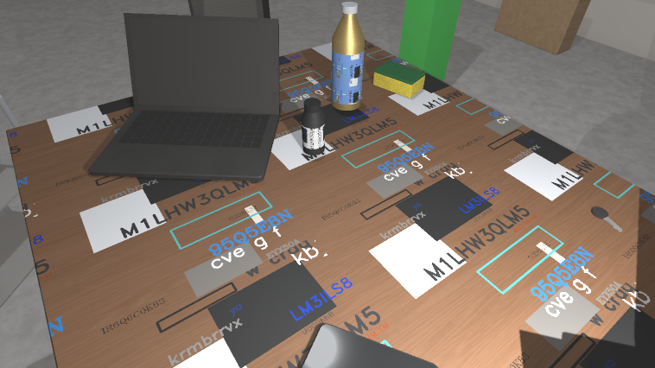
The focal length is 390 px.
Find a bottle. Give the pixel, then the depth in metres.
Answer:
(313, 127), 0.697 metres

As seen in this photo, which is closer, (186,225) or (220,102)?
(186,225)

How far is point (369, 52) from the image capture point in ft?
3.553

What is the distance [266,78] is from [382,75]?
276mm

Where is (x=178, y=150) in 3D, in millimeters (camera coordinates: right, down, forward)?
(-272, -61, 729)

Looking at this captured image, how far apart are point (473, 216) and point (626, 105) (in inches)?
93.07

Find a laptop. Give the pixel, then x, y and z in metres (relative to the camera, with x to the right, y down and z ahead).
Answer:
(198, 98), at (-0.266, -0.175, 0.822)

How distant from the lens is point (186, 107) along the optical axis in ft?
2.717

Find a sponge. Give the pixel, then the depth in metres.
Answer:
(398,79), 0.887 metres

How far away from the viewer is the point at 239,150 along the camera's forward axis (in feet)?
2.394

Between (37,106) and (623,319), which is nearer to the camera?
(623,319)

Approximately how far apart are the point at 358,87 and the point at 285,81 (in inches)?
8.30

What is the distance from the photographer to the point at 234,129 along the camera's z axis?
0.780 meters

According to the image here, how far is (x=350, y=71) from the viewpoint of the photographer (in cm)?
79.6

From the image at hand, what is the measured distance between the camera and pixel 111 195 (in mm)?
658

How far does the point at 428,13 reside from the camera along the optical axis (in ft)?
6.313

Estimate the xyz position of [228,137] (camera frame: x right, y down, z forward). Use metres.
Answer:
(-0.189, -0.088, 0.758)

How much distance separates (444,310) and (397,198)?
21.1cm

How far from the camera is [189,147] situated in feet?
2.418

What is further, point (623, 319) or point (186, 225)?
point (186, 225)
